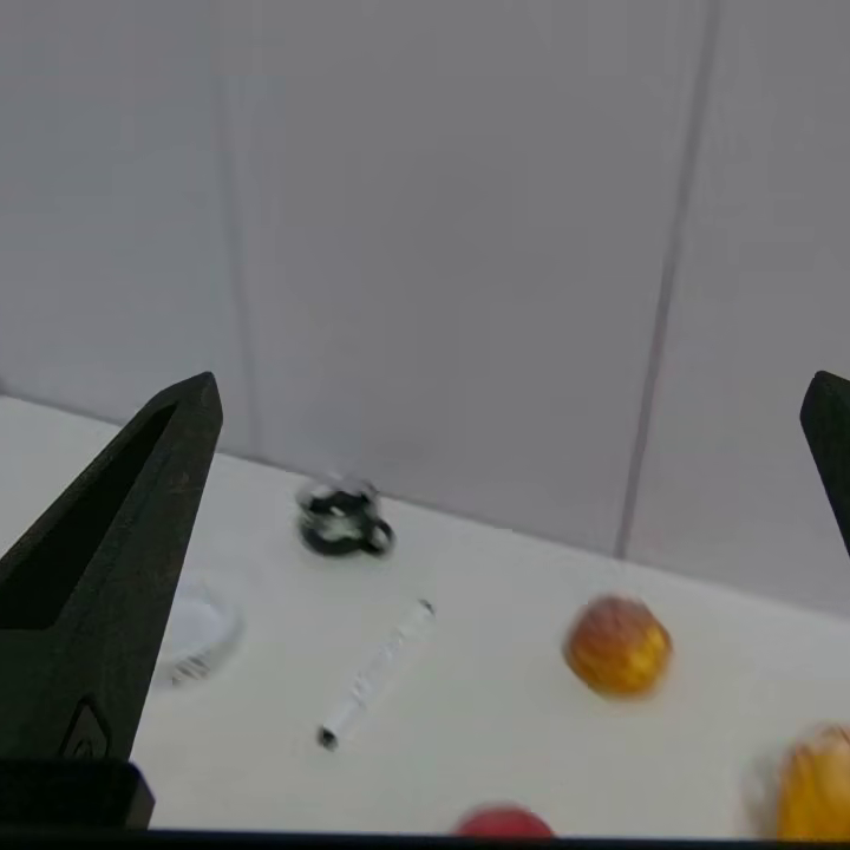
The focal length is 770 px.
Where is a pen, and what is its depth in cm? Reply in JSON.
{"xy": [376, 675], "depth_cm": 59.1}
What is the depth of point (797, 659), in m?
0.616
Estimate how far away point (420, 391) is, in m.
0.723
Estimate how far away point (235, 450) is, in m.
0.861
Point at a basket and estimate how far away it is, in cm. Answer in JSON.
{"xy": [845, 784], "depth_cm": 46.0}
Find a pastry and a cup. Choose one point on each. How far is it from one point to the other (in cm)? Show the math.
Pastry: at (619, 647), depth: about 56.5 cm
Cup: at (344, 518), depth: about 69.2 cm
Difference across the image: about 23.4 cm
Depth difference = 69.2 - 56.5 = 12.7 cm
Straight-line distance = sqrt(difference across the image^2 + depth difference^2) = sqrt(23.4^2 + 12.7^2) = 26.6 cm
